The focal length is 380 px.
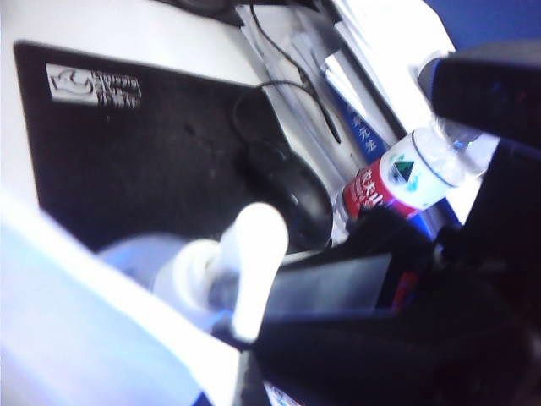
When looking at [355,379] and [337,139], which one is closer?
[355,379]

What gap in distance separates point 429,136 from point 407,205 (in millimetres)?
62

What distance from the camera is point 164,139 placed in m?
0.329

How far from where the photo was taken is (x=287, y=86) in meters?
0.460

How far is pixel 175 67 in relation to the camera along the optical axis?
0.388 m

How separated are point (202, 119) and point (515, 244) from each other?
0.298 metres

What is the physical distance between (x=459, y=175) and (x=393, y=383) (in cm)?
25.1

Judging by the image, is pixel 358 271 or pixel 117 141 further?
pixel 117 141

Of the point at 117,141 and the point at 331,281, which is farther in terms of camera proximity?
the point at 117,141

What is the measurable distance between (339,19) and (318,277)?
1.141ft

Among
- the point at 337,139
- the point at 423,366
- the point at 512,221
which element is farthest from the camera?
the point at 337,139

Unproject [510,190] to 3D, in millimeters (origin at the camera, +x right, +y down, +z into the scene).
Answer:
(80, -5, 133)

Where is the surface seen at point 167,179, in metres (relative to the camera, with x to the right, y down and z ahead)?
(-0.089, -0.020, 0.311)

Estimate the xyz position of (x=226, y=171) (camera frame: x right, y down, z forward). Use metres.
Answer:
(-0.047, -0.030, 0.353)

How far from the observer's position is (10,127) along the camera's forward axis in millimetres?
261

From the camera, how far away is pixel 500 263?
0.437ft

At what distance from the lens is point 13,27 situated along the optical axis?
302mm

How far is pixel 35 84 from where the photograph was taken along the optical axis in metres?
0.287

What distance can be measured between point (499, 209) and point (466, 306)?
0.048 meters

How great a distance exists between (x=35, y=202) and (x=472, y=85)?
0.823 ft

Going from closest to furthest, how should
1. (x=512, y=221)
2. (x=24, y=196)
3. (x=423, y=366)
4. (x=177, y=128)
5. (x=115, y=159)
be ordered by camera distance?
(x=423, y=366) → (x=512, y=221) → (x=24, y=196) → (x=115, y=159) → (x=177, y=128)

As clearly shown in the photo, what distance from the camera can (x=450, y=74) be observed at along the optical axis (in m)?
0.132

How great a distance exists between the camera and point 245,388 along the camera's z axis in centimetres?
8.3
